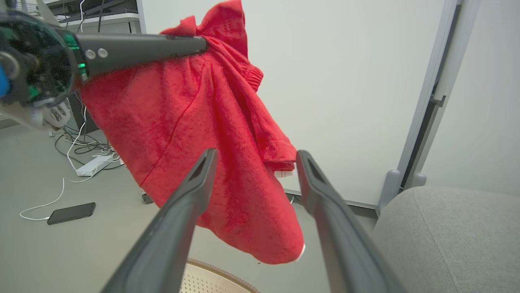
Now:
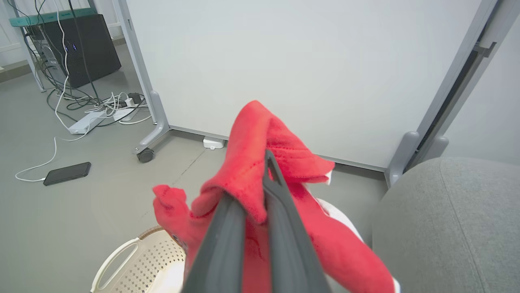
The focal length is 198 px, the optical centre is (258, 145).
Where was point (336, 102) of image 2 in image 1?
[326, 146]
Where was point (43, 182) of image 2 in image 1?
[47, 221]
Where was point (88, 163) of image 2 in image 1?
[93, 204]
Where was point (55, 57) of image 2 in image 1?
[71, 105]
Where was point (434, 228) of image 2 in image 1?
[413, 241]
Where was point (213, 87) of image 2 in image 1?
hidden
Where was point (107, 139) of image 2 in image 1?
[112, 181]
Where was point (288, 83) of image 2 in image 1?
[284, 130]
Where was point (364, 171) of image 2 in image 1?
[358, 209]
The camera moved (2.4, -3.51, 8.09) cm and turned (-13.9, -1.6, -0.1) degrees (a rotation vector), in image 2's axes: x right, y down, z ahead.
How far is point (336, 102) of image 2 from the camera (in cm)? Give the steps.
Same point in image 1: (326, 146)
Lens distortion: small
Without the rotation = (326, 146) rotated by (13.9, 1.6, 0.1) degrees = (334, 97)
Parallax in y = 97 - 102 = -5 px, too small to triangulate
Depth ≈ 60.7 cm
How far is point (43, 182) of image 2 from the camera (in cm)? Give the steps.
Same point in image 1: (47, 221)
Lens distortion: too large to triangulate
Depth ≈ 74.7 cm
